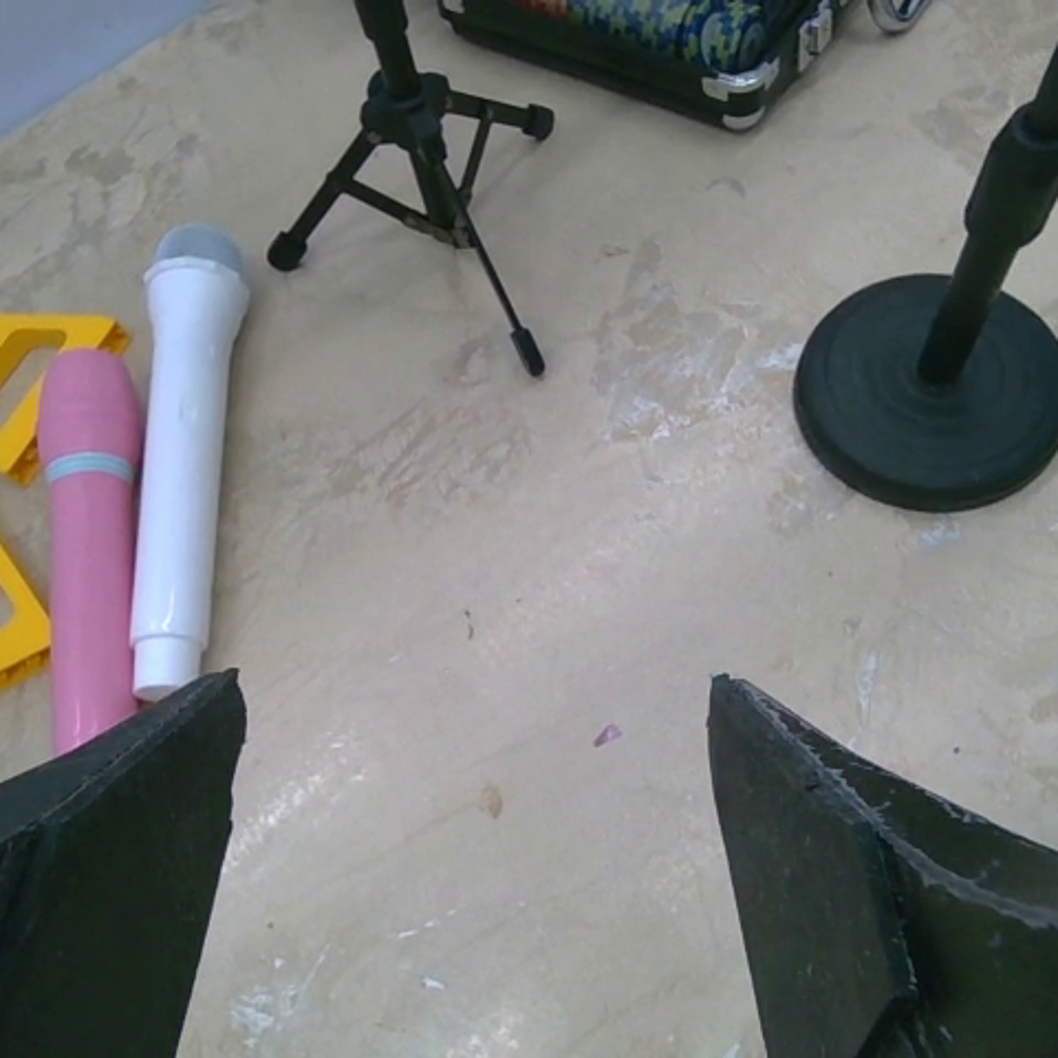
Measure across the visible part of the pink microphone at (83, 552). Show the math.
True span: about 3.3 cm
Edges: (51, 552), (133, 552)
Apparent span = 133 - 51 = 82 px
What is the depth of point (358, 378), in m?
0.46
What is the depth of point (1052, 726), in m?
0.34
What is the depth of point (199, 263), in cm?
44.6
